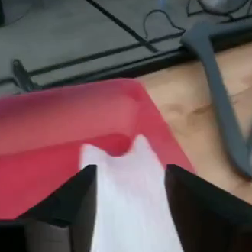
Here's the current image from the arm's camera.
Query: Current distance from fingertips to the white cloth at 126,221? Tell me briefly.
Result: Distance is 0.120 m.
